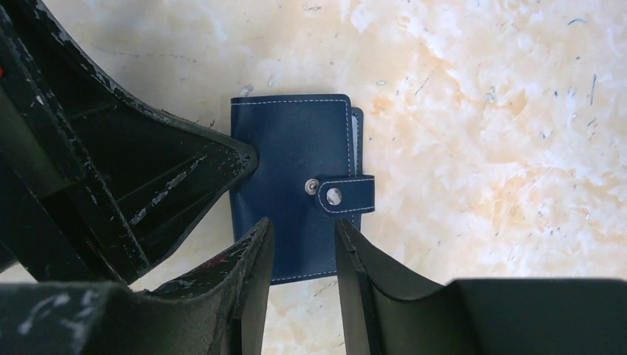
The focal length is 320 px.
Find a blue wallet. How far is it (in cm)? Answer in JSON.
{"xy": [305, 188], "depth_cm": 18.4}
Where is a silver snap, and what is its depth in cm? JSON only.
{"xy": [333, 195], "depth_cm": 18.4}
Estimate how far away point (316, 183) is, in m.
0.185
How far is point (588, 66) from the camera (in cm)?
25.4
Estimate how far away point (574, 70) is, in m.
0.250
